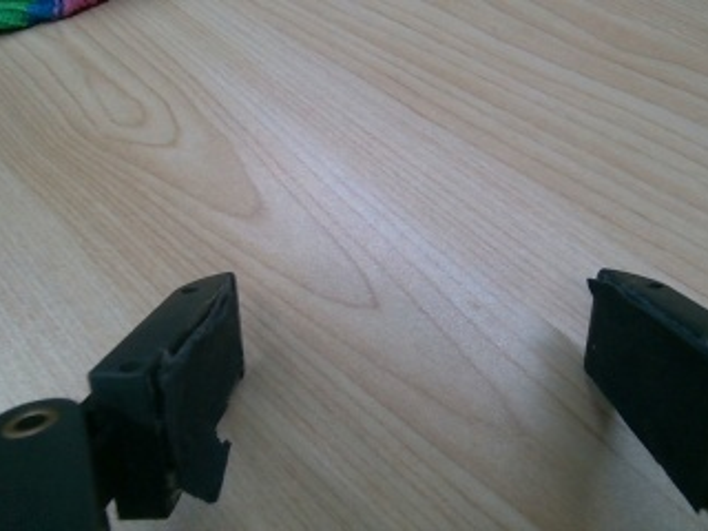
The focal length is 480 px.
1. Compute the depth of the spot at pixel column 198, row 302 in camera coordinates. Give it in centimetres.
7.9 centimetres
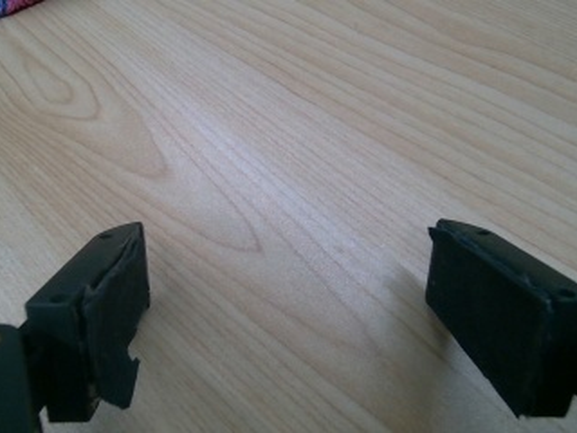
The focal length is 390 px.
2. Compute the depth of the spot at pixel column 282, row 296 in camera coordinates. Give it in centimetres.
10.6 centimetres
